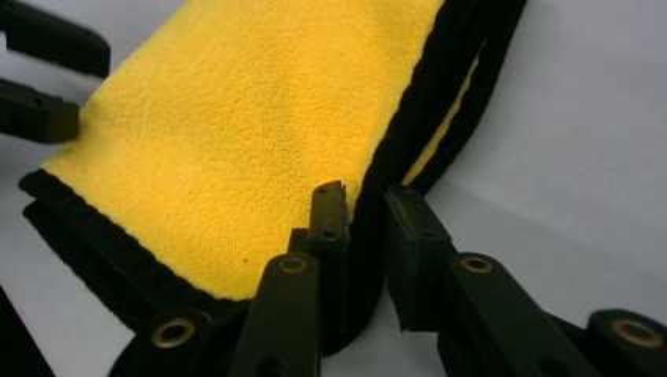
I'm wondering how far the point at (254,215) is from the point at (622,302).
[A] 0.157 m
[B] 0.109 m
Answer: B
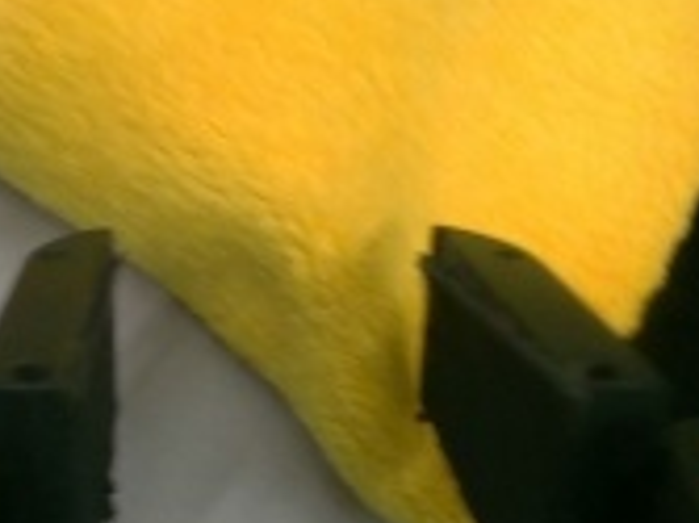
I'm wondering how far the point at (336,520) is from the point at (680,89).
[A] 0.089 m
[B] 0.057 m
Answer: A
